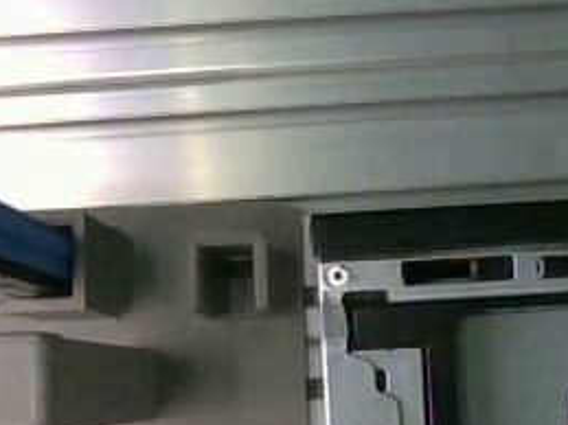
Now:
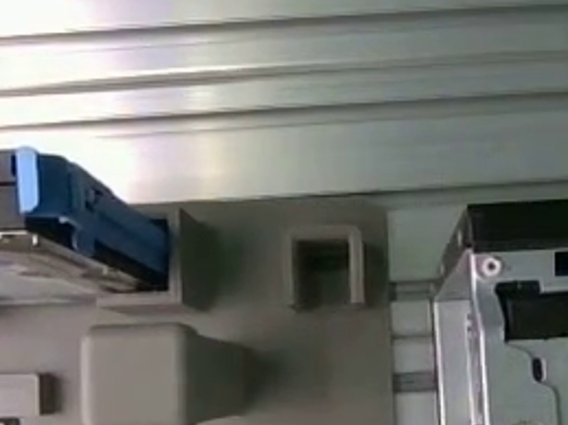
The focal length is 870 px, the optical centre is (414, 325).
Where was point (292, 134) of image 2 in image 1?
[208, 139]
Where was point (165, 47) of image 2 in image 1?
[82, 52]
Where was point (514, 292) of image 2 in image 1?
[361, 302]
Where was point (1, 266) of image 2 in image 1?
out of view
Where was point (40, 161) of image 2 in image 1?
out of view
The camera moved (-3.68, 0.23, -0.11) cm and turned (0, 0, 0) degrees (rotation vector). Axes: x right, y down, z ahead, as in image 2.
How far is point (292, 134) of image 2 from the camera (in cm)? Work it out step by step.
In image 1: (208, 139)
Lens distortion: small
Corrected for the turn = (208, 139) rotated by (0, 0, 0) degrees = (208, 139)
Parallax in x = 208 - 292 = -84 px
Pixels from centre = 208 - 414 = -206 px
Depth = (focal length * move right - pixels from centre * move ahead) / parallax = (870 * (-3.68) - (-206) * (-0.11)) / (-84) = (-3201.6 - 22.66) / (-84) = -3224.26 / (-84) = 38.4 cm
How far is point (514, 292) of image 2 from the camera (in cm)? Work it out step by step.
In image 1: (361, 302)
Lens distortion: small
Corrected for the turn = (361, 302) rotated by (0, 0, 0) degrees = (361, 302)
Parallax in x = 361 - 514 = -153 px
Pixels from centre = 361 - 414 = -53 px
Depth = (focal length * move right - pixels from centre * move ahead) / parallax = (870 * (-3.68) - (-53) * (-0.11)) / (-153) = (-3201.6 - 5.83) / (-153) = -3207.43 / (-153) = 21.0 cm
